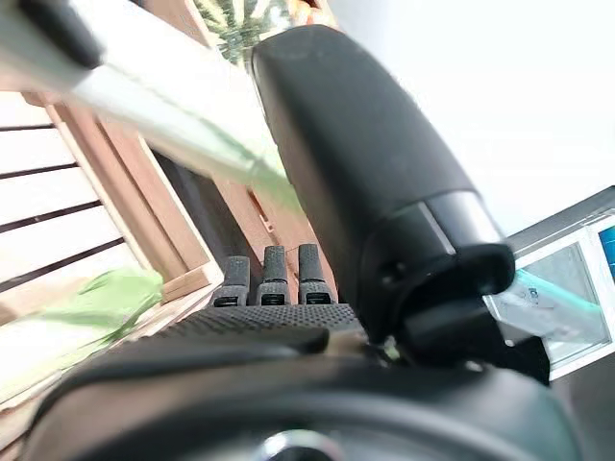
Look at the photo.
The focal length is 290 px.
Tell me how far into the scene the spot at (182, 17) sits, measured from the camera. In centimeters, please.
40.6cm
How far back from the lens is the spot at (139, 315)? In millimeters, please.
421mm
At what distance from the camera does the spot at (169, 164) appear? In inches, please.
19.2in
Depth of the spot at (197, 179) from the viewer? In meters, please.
0.482m
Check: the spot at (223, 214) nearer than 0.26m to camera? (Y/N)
N
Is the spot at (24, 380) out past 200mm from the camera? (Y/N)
Y
